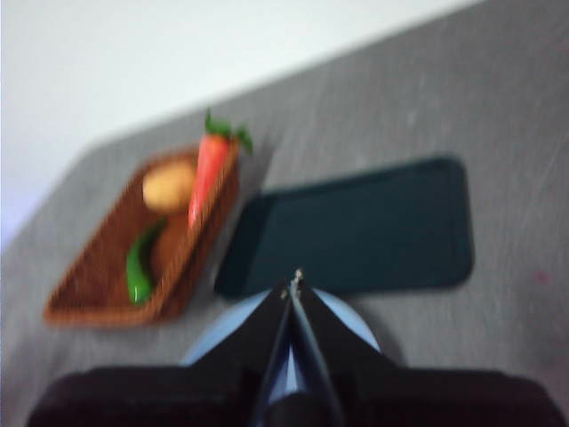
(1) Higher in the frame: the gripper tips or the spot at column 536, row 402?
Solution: The gripper tips.
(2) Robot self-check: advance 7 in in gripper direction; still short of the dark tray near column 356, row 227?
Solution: Yes.
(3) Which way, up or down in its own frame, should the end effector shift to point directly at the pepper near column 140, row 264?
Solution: down
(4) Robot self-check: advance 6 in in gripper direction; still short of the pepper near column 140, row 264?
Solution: Yes.
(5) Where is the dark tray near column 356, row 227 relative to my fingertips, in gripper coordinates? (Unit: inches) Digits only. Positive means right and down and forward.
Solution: [+2.6, +3.6, +10.3]
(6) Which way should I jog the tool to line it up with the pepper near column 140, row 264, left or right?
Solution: left
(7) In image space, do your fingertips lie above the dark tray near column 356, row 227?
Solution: No.
